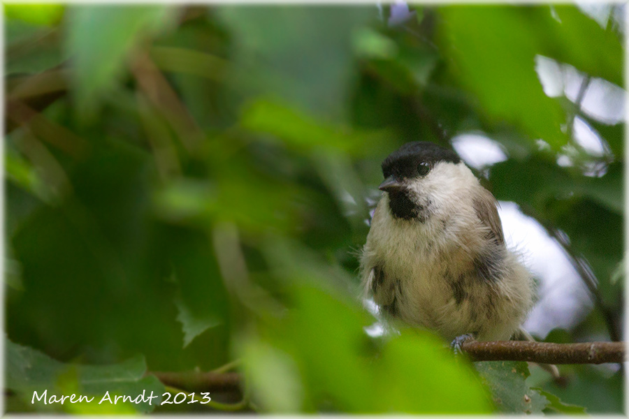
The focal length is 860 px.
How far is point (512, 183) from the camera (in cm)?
26.9
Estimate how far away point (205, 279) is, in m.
0.242
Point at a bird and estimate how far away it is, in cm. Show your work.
Location: (442, 250)
Opposite edges: (392, 152), (490, 339)
Span in the image = √((490 − 392)² + (339 − 152)²) = 211 px
Physical span ≈ 7.2 cm
Distance from the camera = focal length × physical span ÷ span in the image = 860 × 7.2 ÷ 211 = 29.3 cm
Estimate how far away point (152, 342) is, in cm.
26.5
